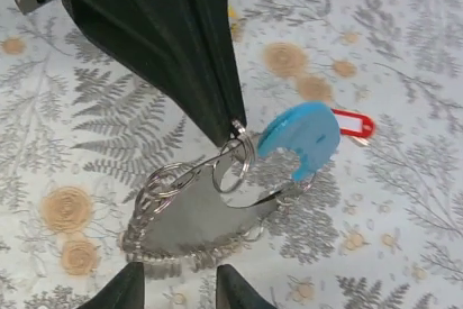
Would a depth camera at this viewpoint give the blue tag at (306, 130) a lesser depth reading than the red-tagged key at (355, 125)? yes
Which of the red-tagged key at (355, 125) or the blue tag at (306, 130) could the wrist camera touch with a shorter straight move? the blue tag
